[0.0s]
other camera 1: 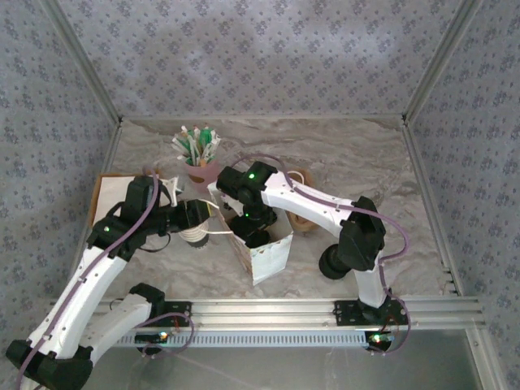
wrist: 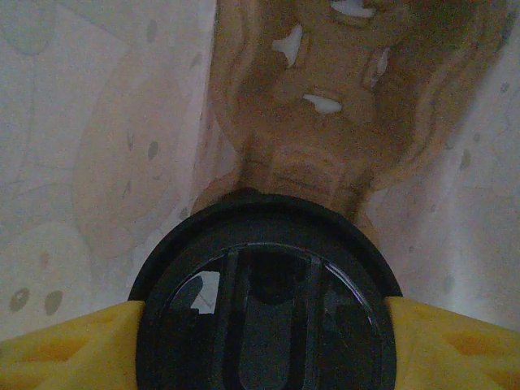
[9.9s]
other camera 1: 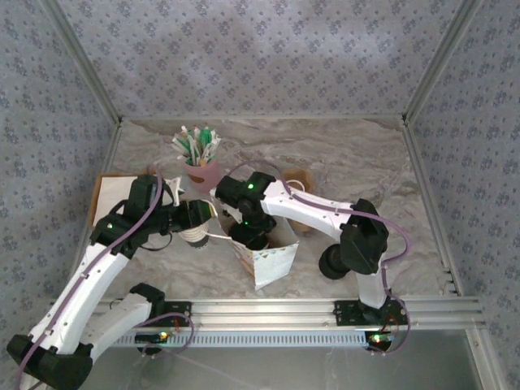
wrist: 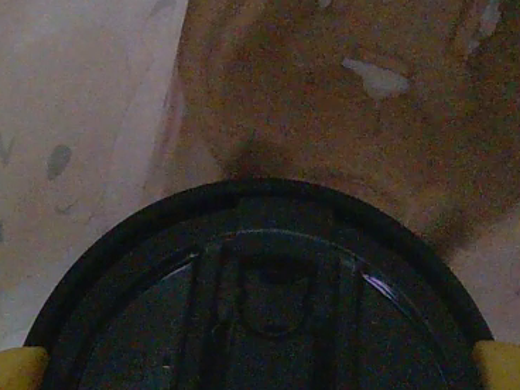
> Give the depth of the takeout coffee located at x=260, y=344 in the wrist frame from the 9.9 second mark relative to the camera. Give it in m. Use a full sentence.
The z-distance from the camera to the takeout coffee located at x=260, y=344 in the wrist frame from the 9.9 second mark is 0.084 meters.
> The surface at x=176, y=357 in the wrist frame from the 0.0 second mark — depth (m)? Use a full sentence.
The distance from the camera to the surface at x=176, y=357 in the wrist frame from the 0.0 second mark comes out to 0.079 meters.
